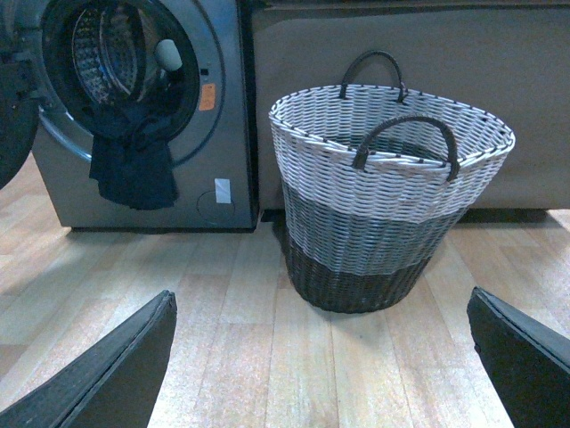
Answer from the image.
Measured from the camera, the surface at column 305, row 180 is 61 cm away.
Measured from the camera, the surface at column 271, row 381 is 65 cm away.
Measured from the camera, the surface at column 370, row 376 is 64 cm away.
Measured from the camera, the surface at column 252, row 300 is 81 cm away.
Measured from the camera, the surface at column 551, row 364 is 7 cm away.
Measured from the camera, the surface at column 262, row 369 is 67 cm away.
